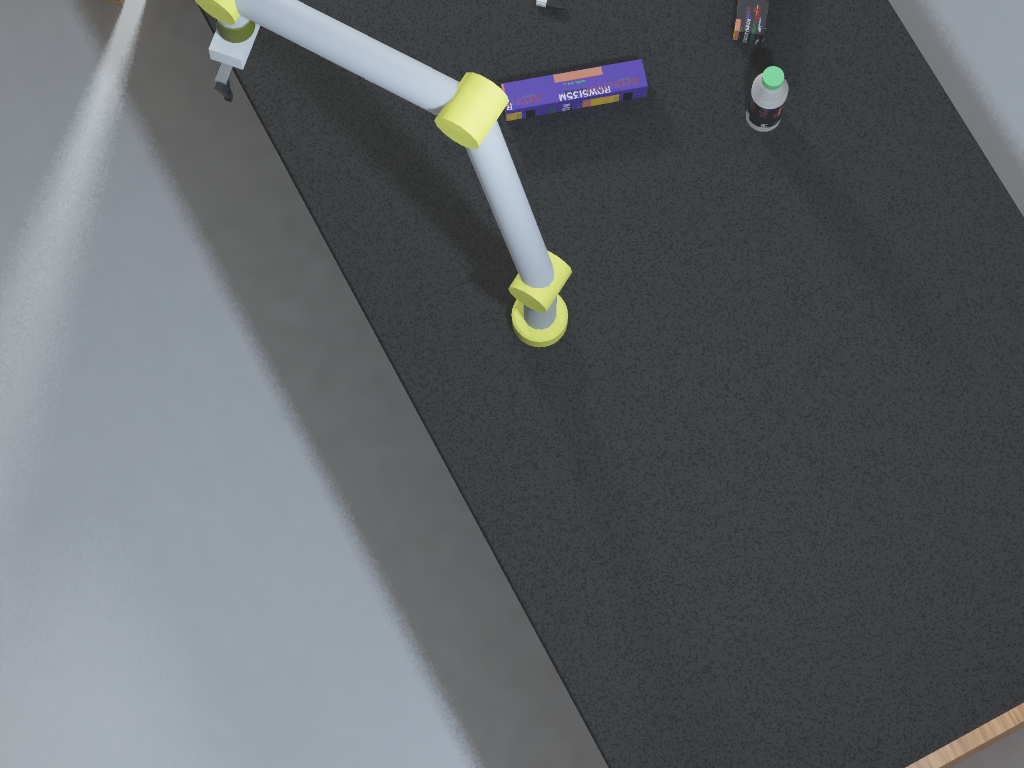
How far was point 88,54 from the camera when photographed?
4188 mm

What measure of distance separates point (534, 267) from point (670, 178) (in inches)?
16.20

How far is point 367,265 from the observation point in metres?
3.326

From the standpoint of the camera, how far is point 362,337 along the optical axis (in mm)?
4045

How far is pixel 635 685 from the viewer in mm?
3166

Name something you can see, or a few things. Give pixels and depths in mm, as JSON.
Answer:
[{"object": "bottle", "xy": [767, 99], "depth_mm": 3269}]

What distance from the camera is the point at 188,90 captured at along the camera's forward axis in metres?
4.168

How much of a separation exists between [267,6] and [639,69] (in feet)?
2.564

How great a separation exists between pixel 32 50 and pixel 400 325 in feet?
4.085

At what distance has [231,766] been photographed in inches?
151.68

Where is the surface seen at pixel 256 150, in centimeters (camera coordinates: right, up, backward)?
(-45.3, 41.4, -413.7)

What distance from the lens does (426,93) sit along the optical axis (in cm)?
266.4

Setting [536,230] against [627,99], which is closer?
[536,230]

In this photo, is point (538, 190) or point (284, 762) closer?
point (538, 190)

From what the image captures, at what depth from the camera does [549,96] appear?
3.349 m

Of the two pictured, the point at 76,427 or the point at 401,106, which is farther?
the point at 76,427

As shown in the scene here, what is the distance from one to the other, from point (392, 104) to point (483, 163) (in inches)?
26.68

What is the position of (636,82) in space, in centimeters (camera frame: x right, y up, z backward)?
(17.9, 43.3, -335.4)
